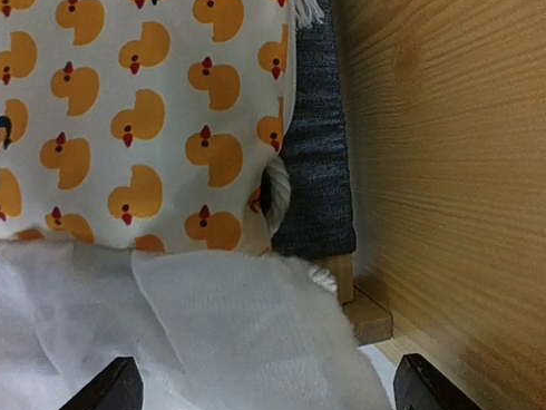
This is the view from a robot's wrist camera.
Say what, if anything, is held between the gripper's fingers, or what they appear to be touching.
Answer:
possibly a white cloth
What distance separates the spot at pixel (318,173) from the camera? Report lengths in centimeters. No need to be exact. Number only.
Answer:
14
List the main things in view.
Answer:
duck-print fabric, white cloth, dark blue fabric, white cord, wooden panel, black gripper tips
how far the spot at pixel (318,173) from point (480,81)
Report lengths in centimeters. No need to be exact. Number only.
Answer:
7
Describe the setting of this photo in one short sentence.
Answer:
Fabrics are bunched up beside a light wooden panel.
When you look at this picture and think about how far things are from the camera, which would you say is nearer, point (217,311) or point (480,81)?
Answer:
point (480,81)
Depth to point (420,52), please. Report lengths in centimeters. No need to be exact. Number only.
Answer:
9
